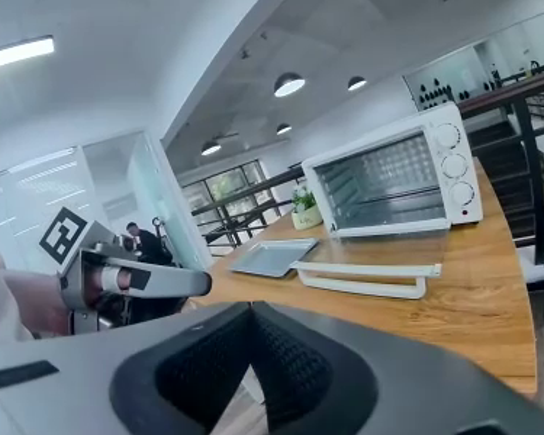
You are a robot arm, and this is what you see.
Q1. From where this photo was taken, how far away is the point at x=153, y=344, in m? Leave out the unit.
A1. 0.066

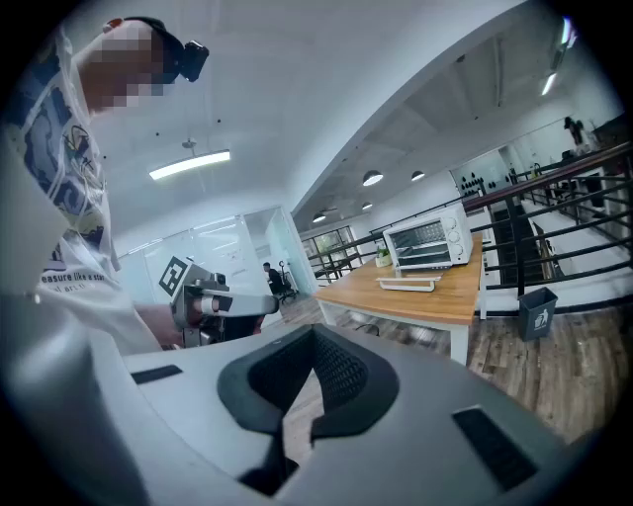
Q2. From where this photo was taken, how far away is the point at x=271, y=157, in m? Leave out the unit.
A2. 2.959

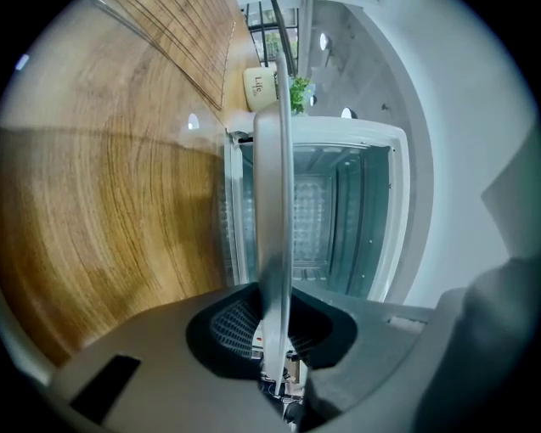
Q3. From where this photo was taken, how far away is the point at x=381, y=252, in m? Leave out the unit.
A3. 0.156

